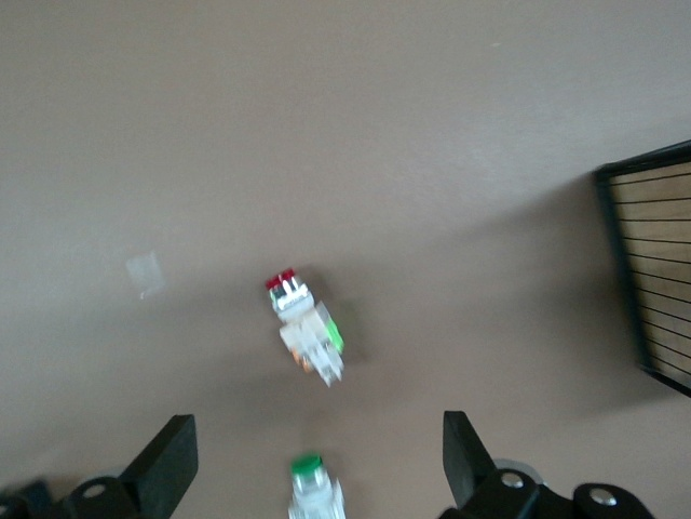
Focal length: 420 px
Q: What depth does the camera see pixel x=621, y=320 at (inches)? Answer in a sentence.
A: Pixel x=621, y=320 has a depth from the camera of 12.1 inches.
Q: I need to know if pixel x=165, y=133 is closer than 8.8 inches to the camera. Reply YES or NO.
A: NO.
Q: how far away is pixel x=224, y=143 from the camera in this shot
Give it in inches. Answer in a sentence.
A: In this image, the depth of pixel x=224, y=143 is roughly 12.2 inches.
